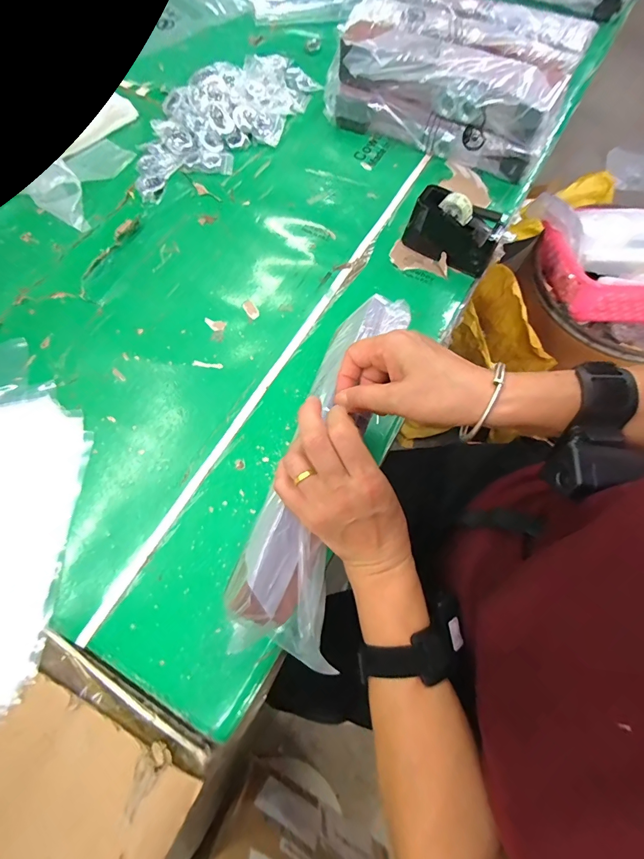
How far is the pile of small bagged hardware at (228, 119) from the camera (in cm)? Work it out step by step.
Endpoints: (135, 187), (314, 80)
Physical span ≈ 32.2 cm
Span in pixels = √((314 − 135)² + (187 − 80)²) = 209 px
Focal length ≈ 390 px
Distance = focal length × physical span / span in pixels = 390 × 32.2 / 209 = 60.1 cm
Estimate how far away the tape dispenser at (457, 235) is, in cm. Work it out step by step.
Endpoints: (412, 209), (497, 247)
Physical span ≈ 11.9 cm
Span in pixels = √((497 − 412)² + (247 − 209)²) = 93 px
Distance = focal length × physical span / span in pixels = 390 × 11.9 / 93 = 49.9 cm
